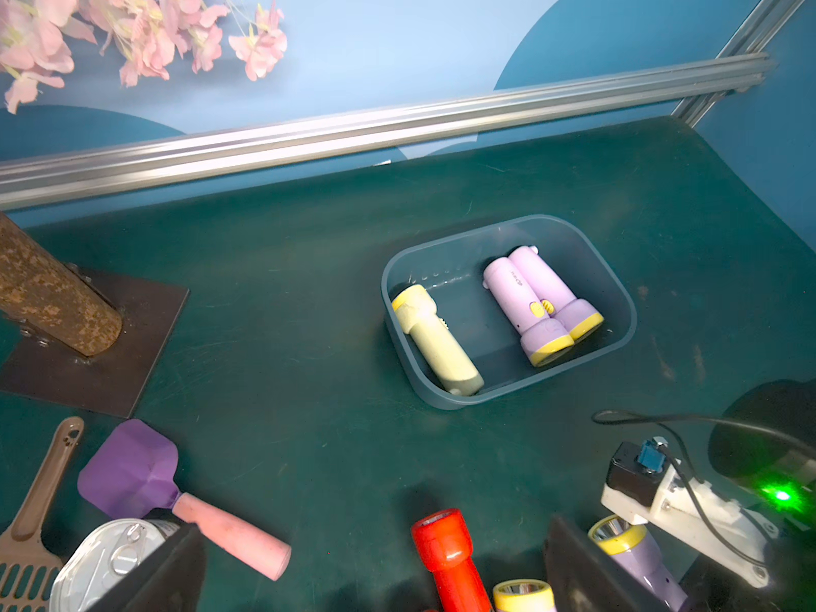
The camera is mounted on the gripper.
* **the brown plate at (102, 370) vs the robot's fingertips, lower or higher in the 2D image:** Higher.
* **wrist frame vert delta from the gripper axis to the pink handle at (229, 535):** 0.17 m down.
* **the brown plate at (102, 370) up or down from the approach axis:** Down.
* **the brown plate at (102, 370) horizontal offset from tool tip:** 0.27 m left.
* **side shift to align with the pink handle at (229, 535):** 0.11 m left.
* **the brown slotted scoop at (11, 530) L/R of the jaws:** Left.
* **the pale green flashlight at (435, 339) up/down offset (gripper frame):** 0.08 m down.
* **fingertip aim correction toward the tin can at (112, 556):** 0.18 m left and 0.15 m down.
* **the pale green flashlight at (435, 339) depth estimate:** 0.34 m.
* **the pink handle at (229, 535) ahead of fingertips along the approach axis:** 0.11 m.
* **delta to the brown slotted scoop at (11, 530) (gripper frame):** 0.28 m left, 0.17 m down and 0.11 m forward.
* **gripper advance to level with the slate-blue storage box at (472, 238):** 0.31 m.
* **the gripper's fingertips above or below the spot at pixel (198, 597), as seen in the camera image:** Above.
